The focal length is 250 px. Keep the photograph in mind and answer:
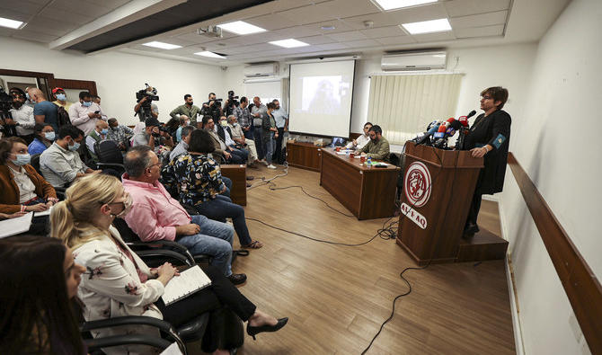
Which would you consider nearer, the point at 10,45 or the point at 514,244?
the point at 514,244

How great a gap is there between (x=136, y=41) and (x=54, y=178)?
128 inches

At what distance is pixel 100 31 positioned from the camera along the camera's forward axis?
3.79m

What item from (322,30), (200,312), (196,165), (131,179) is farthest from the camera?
(322,30)

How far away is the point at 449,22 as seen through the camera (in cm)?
324

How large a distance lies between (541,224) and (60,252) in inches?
98.8

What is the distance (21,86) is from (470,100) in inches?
355

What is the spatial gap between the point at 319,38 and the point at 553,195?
392 centimetres

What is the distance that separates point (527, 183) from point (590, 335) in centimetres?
193

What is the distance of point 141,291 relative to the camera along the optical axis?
3.42ft

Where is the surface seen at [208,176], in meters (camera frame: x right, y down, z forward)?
(-0.79, -0.01, 2.12)

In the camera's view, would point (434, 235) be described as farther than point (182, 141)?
No

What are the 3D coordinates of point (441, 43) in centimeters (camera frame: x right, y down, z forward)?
(245, -233, 433)

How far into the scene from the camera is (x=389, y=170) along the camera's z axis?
3.29 metres

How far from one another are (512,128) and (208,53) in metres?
6.67

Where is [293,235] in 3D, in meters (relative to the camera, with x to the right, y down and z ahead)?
(-0.09, 0.70, 2.98)

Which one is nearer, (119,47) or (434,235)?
(434,235)

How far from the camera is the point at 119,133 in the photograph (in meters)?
3.98

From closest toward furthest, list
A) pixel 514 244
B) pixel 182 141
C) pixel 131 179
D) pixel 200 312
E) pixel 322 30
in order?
pixel 200 312
pixel 131 179
pixel 514 244
pixel 182 141
pixel 322 30

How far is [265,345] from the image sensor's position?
63.7 inches

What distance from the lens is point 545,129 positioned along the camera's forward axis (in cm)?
228

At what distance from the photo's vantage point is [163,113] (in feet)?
24.0

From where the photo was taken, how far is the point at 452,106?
4703 mm
